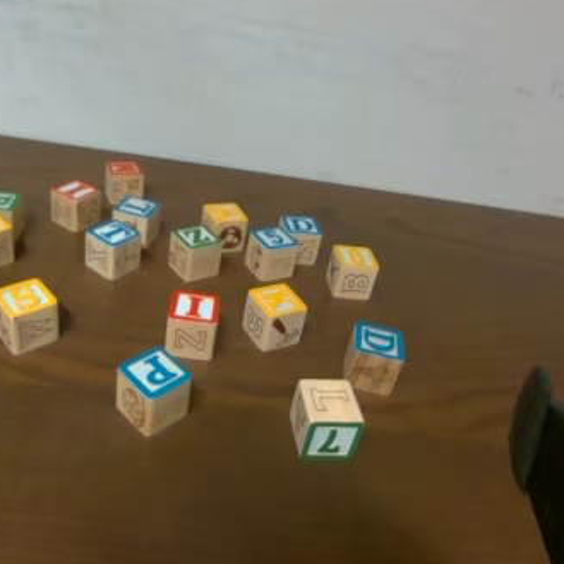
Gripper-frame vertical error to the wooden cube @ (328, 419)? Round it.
It's 12 centimetres down.
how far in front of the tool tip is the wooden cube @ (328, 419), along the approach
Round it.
The wooden cube @ (328, 419): 15 centimetres.
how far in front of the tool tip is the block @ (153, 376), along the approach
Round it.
The block @ (153, 376): 17 centimetres.
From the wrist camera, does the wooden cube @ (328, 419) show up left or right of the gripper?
Right, judging by the image.
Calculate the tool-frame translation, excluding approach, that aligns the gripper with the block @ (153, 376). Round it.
Move the gripper 4 centimetres to the left and 11 centimetres down.
